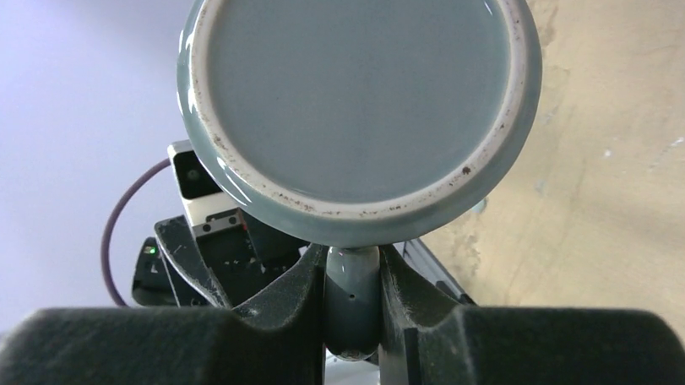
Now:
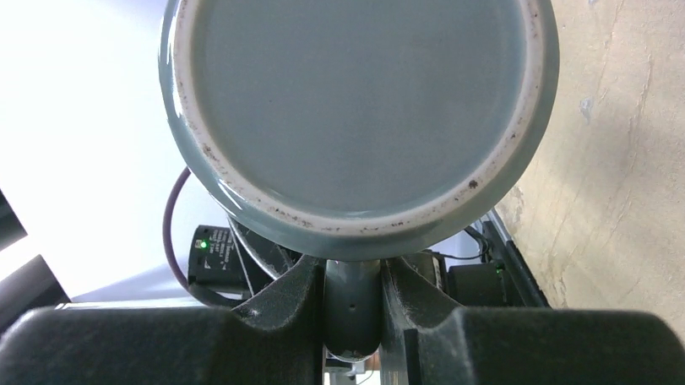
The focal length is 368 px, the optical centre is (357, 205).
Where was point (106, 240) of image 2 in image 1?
[19, 276]
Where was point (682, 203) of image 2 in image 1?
[608, 238]
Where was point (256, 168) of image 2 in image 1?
moved
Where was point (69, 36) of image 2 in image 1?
[68, 64]
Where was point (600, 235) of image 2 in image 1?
[551, 270]
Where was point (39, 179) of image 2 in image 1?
out of view
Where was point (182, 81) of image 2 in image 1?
moved
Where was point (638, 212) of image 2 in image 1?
[579, 249]
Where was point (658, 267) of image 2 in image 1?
[594, 281]
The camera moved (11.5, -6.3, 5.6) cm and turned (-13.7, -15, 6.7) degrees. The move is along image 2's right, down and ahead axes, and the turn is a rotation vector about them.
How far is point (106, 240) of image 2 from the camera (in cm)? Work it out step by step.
Match in image 1: (19, 276)
Lens distortion: small
Corrected for the turn = (19, 276) rotated by (13.7, 15, -6.7) degrees = (174, 209)
Shift in x = 174 - 106 = 68 px
Pixels from centre = 174 - 357 = -183 px
Depth = (focal length × move right - pixels from centre × move ahead) / shift = (368 × 11.5 - (-183) × 5.6) / 68 = (4232 - (-1024.8)) / 68 = 5256.8 / 68 = 77.3 cm
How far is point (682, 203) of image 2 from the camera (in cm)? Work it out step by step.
Match in image 1: (608, 238)
Lens distortion: small
Corrected for the turn = (608, 238) rotated by (13.7, 15, -6.7) degrees = (790, 101)
Shift in x = 790 - 682 = 108 px
Pixels from centre = 790 - 357 = 433 px
Depth = (focal length × move right - pixels from centre × move ahead) / shift = (368 × 11.5 - 433 × 5.6) / 108 = (4232 - 2424.8) / 108 = 1807.2 / 108 = 16.7 cm
